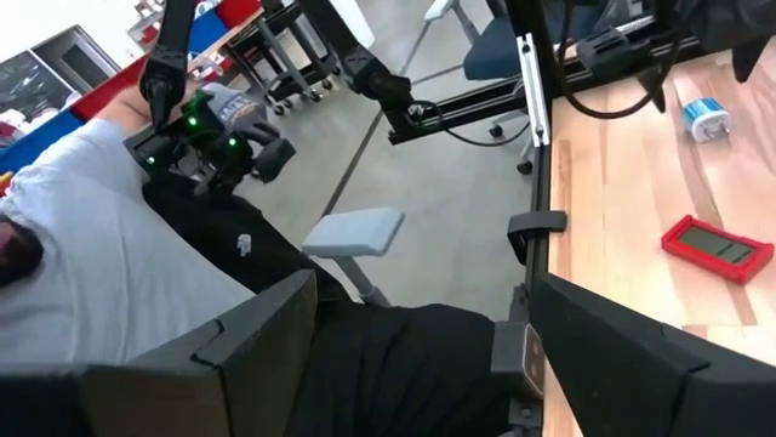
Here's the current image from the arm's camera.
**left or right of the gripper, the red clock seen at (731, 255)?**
right

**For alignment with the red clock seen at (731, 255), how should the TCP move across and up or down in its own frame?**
right 25.6 cm / down 7.7 cm

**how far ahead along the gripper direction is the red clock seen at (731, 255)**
17.9 cm

